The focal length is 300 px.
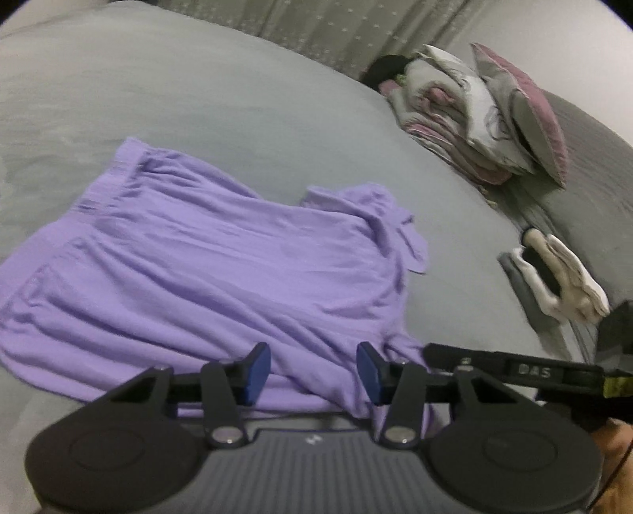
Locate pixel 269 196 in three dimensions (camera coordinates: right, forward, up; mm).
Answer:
(-46, 291, 84)

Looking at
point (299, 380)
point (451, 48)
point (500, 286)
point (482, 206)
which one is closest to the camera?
point (299, 380)

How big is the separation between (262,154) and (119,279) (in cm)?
24.5

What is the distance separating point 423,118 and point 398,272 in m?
0.89

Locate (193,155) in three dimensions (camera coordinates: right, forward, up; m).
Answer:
(-0.126, 0.273, 0.129)

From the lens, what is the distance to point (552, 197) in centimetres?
76.5

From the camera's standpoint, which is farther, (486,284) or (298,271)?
(486,284)

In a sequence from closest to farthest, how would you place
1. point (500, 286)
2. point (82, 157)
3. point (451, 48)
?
1. point (82, 157)
2. point (500, 286)
3. point (451, 48)

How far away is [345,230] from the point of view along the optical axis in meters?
0.26

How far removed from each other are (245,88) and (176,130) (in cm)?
25.9

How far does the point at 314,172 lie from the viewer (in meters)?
0.37

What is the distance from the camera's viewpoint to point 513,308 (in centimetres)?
46.4

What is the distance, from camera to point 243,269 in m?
0.21

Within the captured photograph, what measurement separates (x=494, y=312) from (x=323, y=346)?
14.07 inches

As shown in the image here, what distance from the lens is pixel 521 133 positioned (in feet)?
2.44

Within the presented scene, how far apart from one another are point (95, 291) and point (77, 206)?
0.250 feet

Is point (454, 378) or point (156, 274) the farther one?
point (156, 274)

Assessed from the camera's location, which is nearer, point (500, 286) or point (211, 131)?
point (211, 131)

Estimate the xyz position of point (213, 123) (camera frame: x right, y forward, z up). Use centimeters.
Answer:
(-13.1, 33.2, 20.2)

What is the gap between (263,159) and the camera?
33.0 cm

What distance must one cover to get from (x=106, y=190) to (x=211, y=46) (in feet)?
2.41

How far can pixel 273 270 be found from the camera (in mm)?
220

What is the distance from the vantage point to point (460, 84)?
81.0 centimetres
